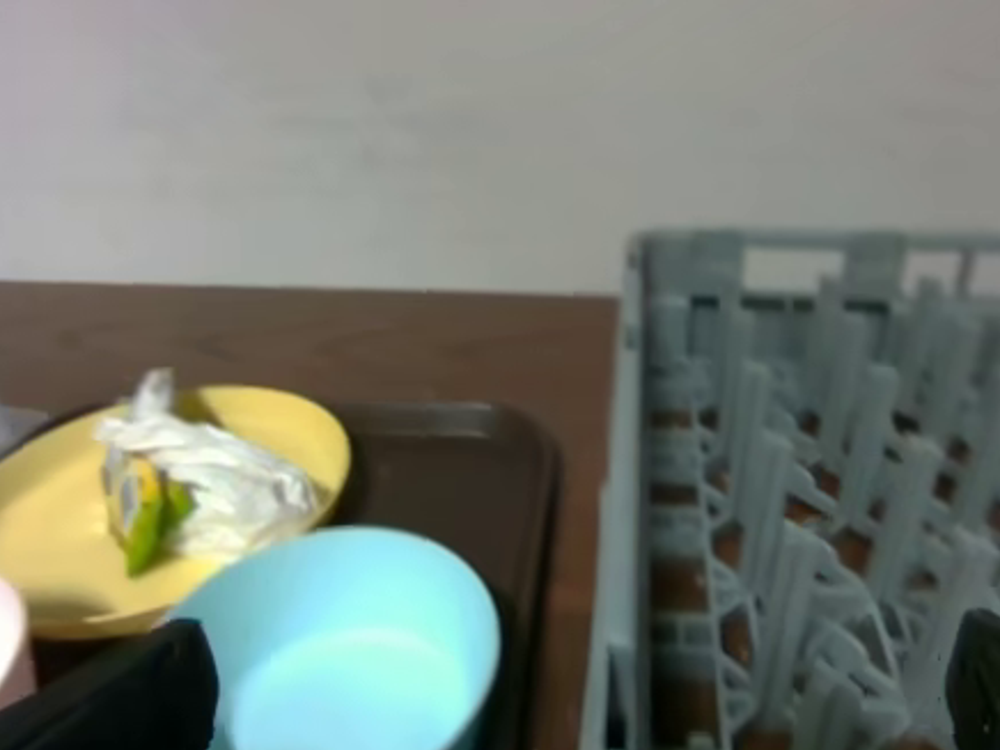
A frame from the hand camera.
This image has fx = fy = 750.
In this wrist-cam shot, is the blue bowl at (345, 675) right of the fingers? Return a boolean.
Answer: false
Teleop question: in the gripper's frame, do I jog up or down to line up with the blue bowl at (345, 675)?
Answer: down
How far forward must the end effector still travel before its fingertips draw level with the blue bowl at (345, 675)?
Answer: 14.3 cm
